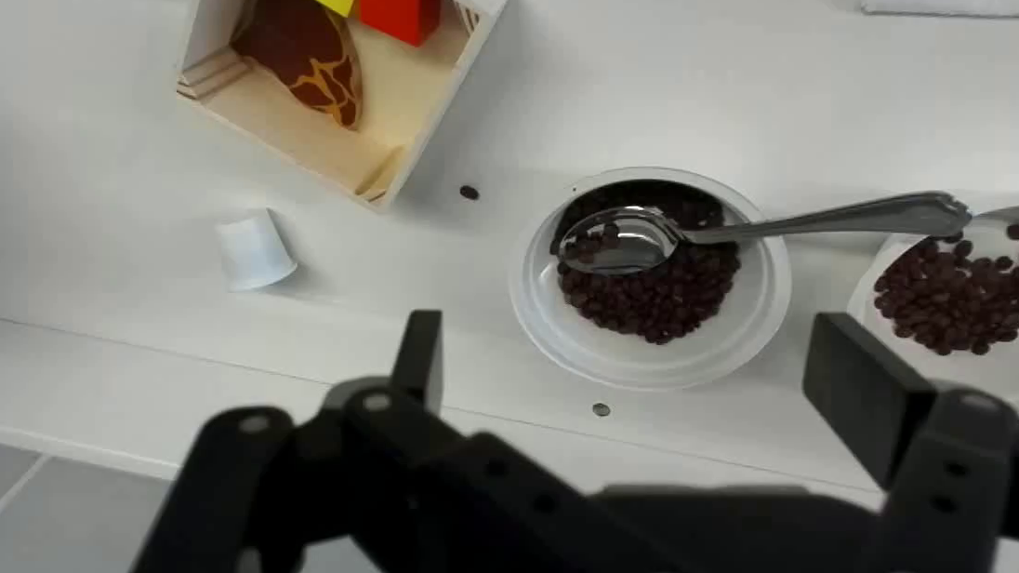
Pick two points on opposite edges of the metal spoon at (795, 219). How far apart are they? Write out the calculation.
Physical size ~ 21.0 cm
Endpoints: (559, 248), (956, 200)
Size in pixels = sqrt((956 - 559)**2 + (248 - 200)**2) = 400 px
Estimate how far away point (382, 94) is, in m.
0.408
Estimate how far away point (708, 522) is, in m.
0.090
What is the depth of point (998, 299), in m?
0.403
